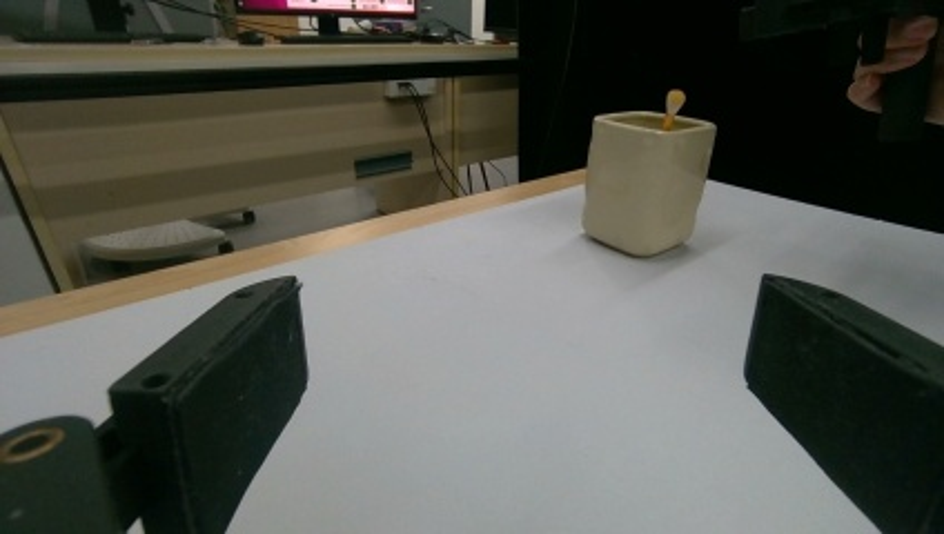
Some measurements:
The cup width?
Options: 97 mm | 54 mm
97 mm
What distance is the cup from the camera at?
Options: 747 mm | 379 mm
379 mm
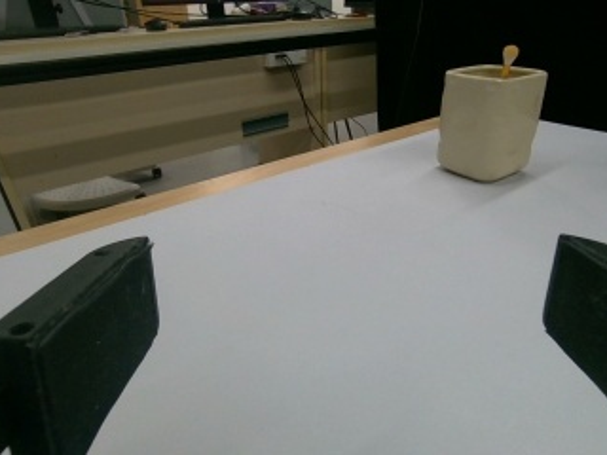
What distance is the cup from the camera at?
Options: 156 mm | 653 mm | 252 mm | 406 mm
406 mm
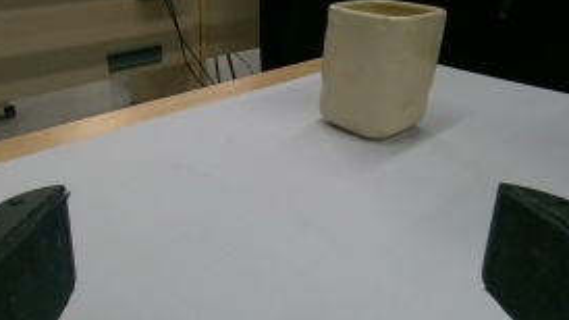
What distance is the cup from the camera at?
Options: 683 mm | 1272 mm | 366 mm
366 mm
